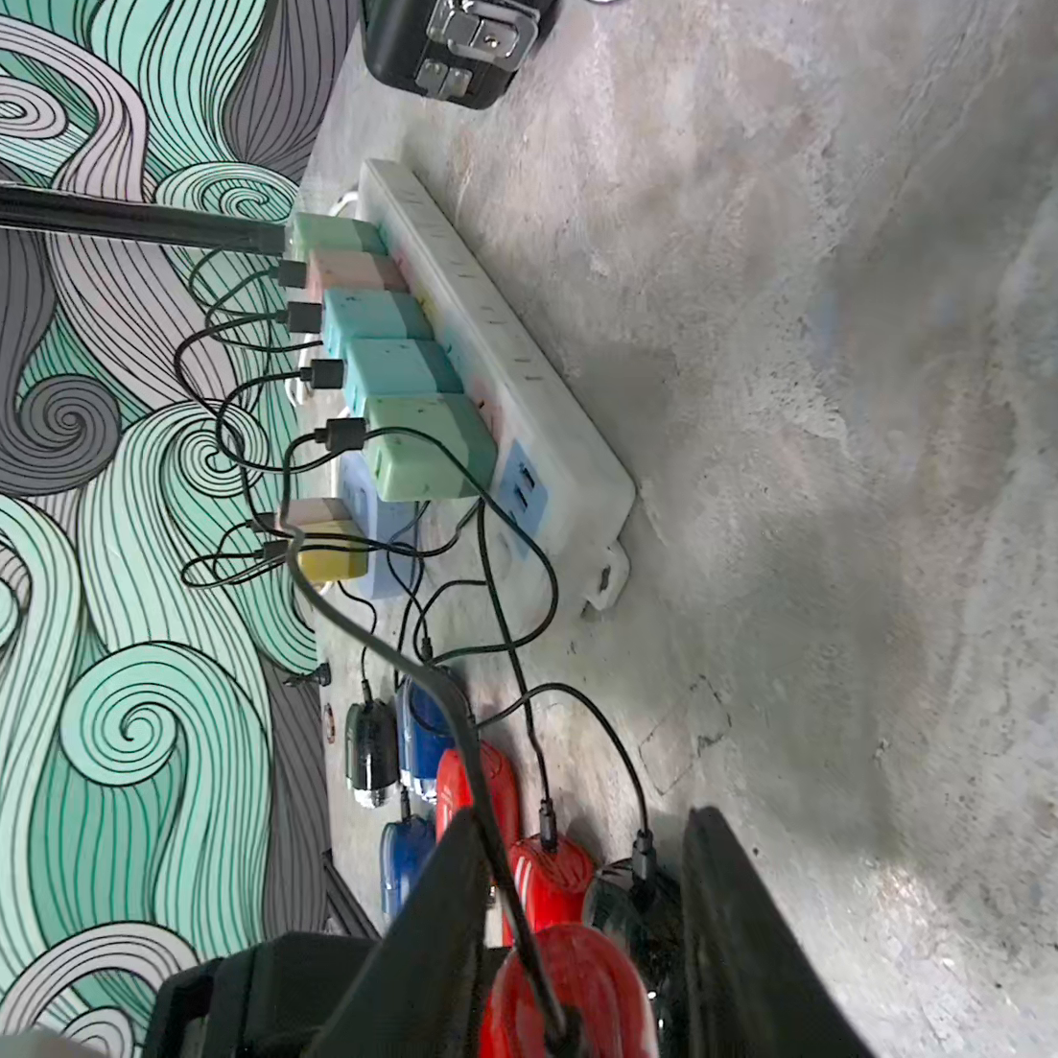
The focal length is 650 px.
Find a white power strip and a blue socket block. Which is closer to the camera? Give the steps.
White power strip: at (560, 476), depth ~ 23.5 cm
Blue socket block: at (394, 368), depth ~ 28.6 cm
Compare the depths: 23.5 < 28.6
Answer: white power strip
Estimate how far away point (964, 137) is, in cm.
14.4
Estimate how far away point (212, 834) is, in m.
0.722
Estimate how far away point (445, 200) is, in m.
0.371
